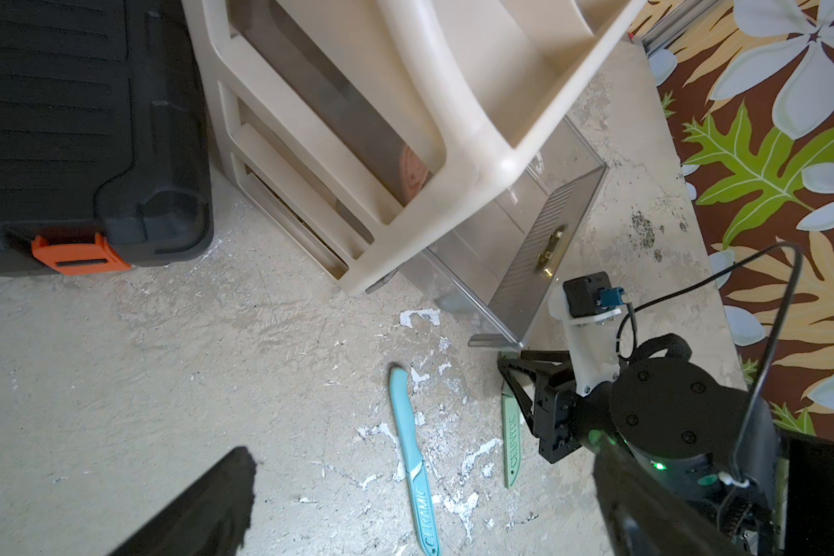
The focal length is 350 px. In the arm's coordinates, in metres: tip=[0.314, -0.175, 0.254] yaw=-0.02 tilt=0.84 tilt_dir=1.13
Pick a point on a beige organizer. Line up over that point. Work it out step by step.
Beige organizer: at (395, 80)
Spot straight below the gripper: (315, 402)
Offset right in the picture ≈ -0.012 m, after correcting for the viewing angle (in raw pixels, the point is right of the landing spot)
Offset up in the picture ≈ 0.116 m
Picture right, in the arm's axes = (cos(yaw), sin(yaw)) = (cos(-0.02), sin(-0.02)) = (1.000, -0.020)
Picture up, in the arm's axes = (-sin(yaw), cos(yaw)) = (0.020, 1.000)
Move = offset right × picture right + offset up × picture up = -0.012 × (1.000, -0.020) + 0.116 × (0.020, 1.000) = (-0.010, 0.116) m
New position = tip + move = (0.314, -0.175) + (-0.010, 0.116) = (0.304, -0.059) m
Distance to move = √((-0.010)² + 0.116²) = 0.116 m
Lined up before moving (within 0.02 m)? 0.116 ≥ 0.02, so no
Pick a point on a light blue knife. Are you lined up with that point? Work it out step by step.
Light blue knife: at (423, 512)
Spot straight below the gripper: (315, 402)
Offset right in the picture ≈ 0.103 m
Offset up in the picture ≈ -0.093 m
Picture right, in the arm's axes = (cos(yaw), sin(yaw)) = (cos(-0.02), sin(-0.02)) = (1.000, -0.020)
Picture up, in the arm's axes = (-sin(yaw), cos(yaw)) = (0.020, 1.000)
Move = offset right × picture right + offset up × picture up = 0.103 × (1.000, -0.020) + (-0.093) × (0.020, 1.000) = (0.101, -0.095) m
New position = tip + move = (0.314, -0.175) + (0.101, -0.095) = (0.415, -0.270) m
Distance to move = √(0.101² + (-0.095)²) = 0.139 m
Lined up (within 0.02 m)? 0.139 ≥ 0.02, so no
